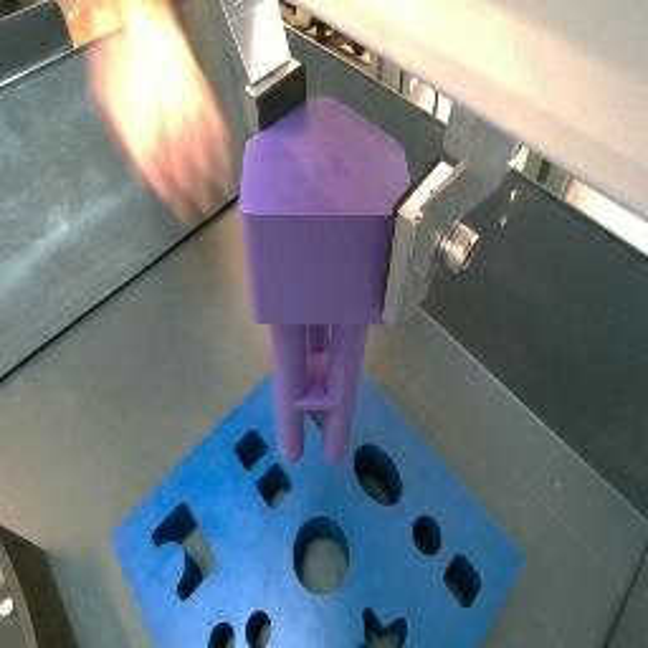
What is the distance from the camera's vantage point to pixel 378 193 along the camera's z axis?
116mm

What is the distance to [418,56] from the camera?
78mm

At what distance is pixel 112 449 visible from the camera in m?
0.398

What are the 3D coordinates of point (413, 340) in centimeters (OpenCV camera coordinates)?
(10.9, 1.4, 44.5)

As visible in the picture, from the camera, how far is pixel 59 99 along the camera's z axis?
387 mm

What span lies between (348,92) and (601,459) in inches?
15.00

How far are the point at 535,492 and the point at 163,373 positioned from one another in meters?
0.388

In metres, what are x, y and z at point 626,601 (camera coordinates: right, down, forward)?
(0.253, 0.170, 0.321)

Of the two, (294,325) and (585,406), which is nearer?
(294,325)

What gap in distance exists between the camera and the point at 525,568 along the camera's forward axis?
13.19 inches

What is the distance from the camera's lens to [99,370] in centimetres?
44.2

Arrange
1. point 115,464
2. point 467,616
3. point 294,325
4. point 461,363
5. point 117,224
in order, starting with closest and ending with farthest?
point 294,325 → point 467,616 → point 115,464 → point 461,363 → point 117,224

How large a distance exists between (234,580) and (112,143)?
0.371 metres

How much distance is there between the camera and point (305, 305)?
13.3cm

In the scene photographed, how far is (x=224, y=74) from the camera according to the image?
0.545 metres

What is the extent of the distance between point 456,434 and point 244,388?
0.222m

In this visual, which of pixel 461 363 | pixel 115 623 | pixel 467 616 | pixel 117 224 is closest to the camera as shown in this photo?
pixel 467 616

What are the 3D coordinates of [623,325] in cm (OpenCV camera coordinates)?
(24.5, 0.1, 31.2)

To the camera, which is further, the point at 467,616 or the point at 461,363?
the point at 461,363

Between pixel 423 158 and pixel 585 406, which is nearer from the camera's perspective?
pixel 585 406

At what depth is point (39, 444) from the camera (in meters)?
0.403

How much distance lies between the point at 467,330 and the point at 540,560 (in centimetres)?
17.6

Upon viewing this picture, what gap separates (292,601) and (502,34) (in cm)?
29.4
